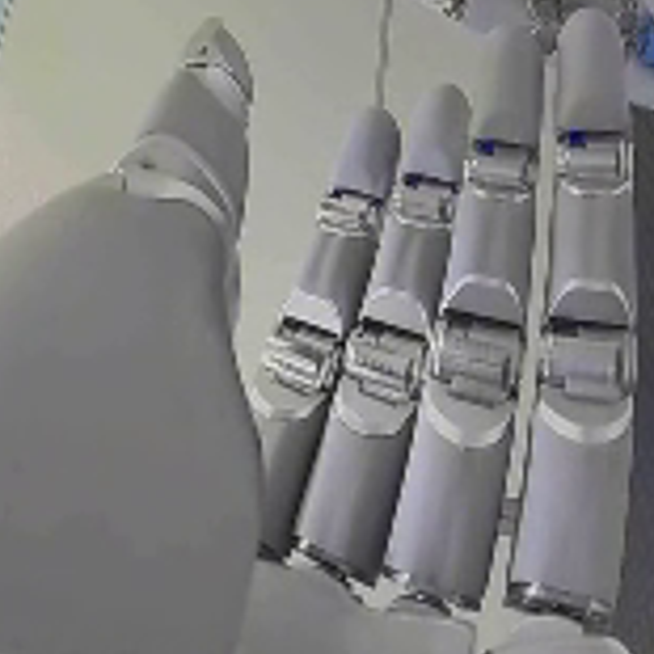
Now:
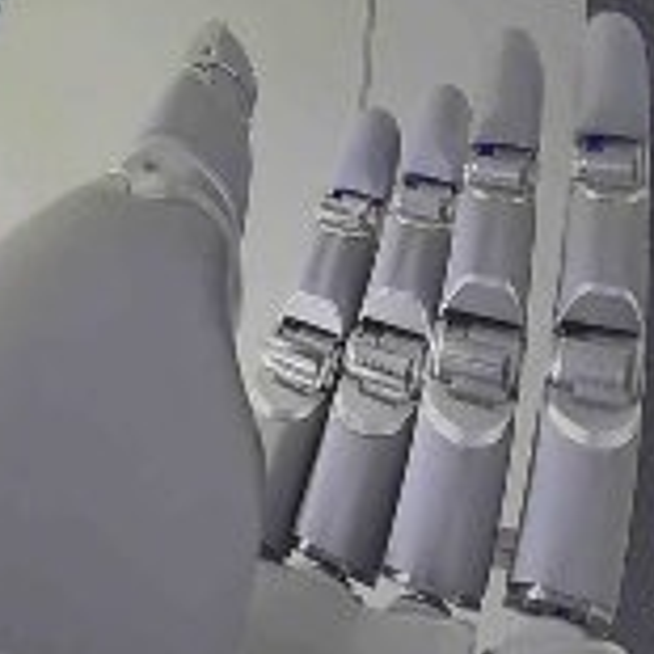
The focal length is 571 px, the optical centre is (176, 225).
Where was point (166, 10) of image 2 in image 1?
out of view
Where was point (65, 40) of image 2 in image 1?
[84, 10]
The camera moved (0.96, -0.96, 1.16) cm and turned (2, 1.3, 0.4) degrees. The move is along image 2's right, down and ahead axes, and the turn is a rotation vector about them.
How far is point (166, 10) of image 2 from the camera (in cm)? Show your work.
Match in image 1: out of view, so can't triangulate
Depth ~ 107.6 cm
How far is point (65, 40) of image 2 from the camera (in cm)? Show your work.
Match in image 1: (84, 10)
Lens distortion: too large to triangulate
Depth ~ 113.0 cm
